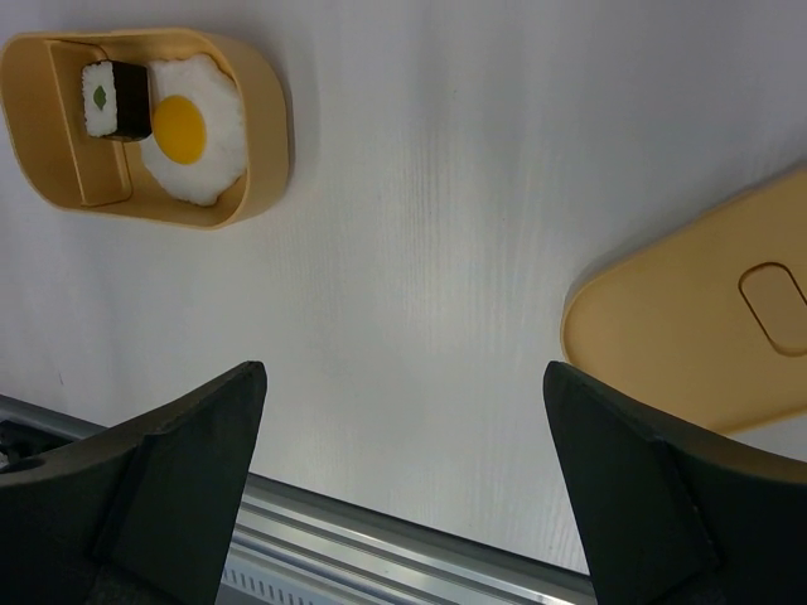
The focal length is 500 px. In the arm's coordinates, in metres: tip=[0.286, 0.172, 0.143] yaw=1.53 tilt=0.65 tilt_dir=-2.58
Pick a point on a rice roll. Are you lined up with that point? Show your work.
Rice roll: pixel (114, 85)
Going straight down, the gripper lands at: (503, 266)
Gap right in the picture ≈ -0.219 m
Gap up in the picture ≈ 0.096 m
Picture right, in the arm's axes = (cos(yaw), sin(yaw)) = (cos(1.53), sin(1.53)) = (0.041, 0.999)
Picture up, in the arm's axes = (-sin(yaw), cos(yaw)) = (-0.999, 0.041)
Move = gap right × picture right + gap up × picture up = -0.219 × (0.041, 0.999) + 0.096 × (-0.999, 0.041) = (-0.105, -0.215) m
Target = tip + move = (0.286, 0.172) + (-0.105, -0.215) = (0.181, -0.043) m
Length of the move = √((-0.105)² + (-0.215)²) = 0.239 m
Lined up (within 0.02 m)? 0.239 ≥ 0.02, so no
